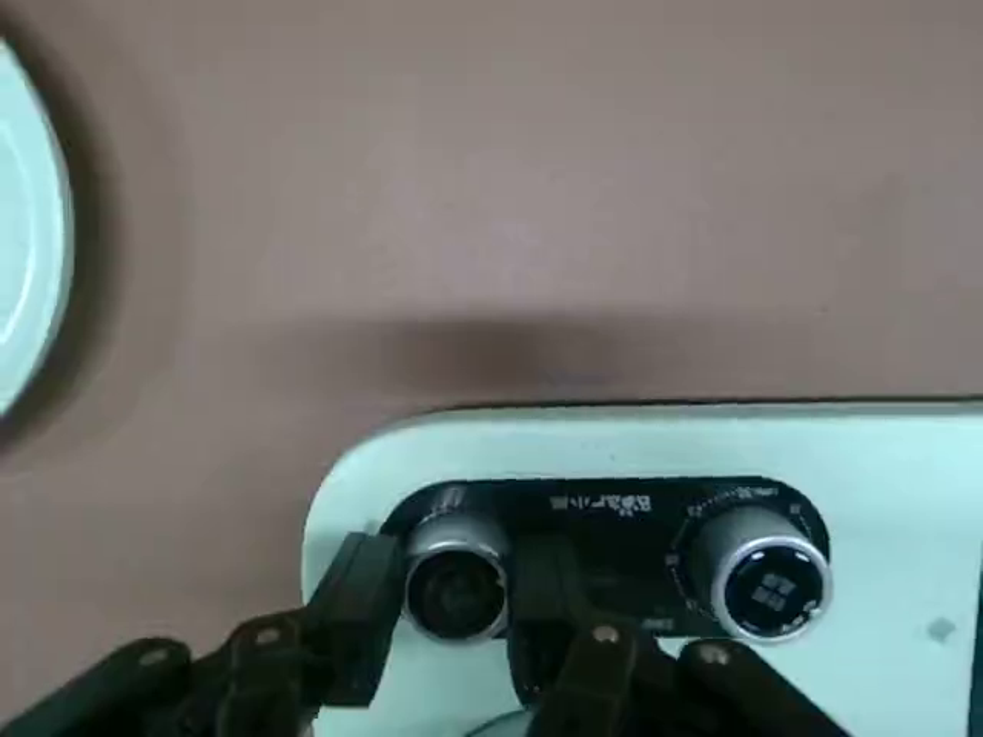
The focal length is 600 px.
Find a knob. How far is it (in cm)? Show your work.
Location: (759, 575)
Opposite edges: (714, 614), (802, 533)
Span in pixels = √((802 − 714)² + (614 − 533)²) = 120 px
Real span ≈ 3.2 cm
Distance = focal length × real span / span in pixels = 600 × 3.2 / 120 = 16.0 cm
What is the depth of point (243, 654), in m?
0.10
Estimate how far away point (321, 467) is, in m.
0.23
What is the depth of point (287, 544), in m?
0.24
